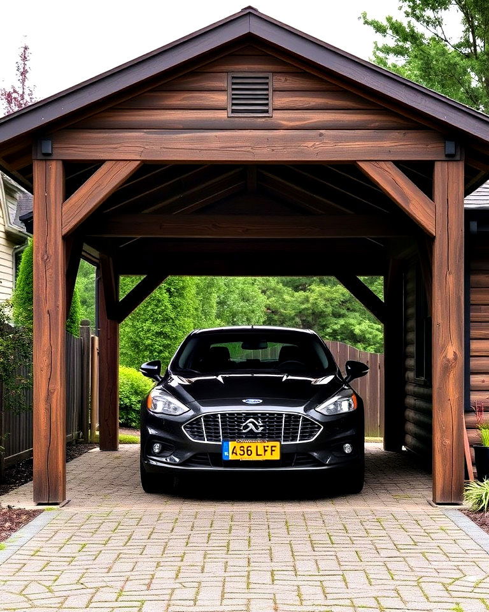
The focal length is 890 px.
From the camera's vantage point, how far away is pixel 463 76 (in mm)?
23781

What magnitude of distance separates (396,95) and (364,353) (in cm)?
1141

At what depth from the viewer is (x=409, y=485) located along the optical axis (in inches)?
372

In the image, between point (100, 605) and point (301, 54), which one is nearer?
point (100, 605)

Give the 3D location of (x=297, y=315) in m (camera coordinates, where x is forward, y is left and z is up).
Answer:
(37.78, -2.26, -0.39)

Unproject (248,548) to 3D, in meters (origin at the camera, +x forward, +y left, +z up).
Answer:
(6.14, -0.03, -1.67)

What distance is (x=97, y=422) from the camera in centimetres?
1562

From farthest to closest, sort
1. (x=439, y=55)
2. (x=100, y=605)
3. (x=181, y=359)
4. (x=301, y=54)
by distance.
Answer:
1. (x=439, y=55)
2. (x=181, y=359)
3. (x=301, y=54)
4. (x=100, y=605)

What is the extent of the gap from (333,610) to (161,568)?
134cm

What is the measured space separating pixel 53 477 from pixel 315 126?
156 inches

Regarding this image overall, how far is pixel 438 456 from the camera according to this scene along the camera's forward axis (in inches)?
315

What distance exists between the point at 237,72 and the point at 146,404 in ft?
10.6

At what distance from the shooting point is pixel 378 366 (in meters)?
18.7

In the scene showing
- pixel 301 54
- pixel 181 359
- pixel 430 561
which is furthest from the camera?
pixel 181 359

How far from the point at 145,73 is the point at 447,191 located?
9.63 feet

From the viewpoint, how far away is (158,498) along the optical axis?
8438mm

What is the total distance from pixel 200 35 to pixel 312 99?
3.85ft

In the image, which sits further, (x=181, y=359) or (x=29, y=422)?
(x=29, y=422)

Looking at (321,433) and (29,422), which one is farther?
(29,422)

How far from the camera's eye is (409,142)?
8.20m

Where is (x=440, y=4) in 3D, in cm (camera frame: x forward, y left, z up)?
(2378, -525, 806)

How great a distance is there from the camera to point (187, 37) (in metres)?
7.88

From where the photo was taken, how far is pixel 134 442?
1562 centimetres
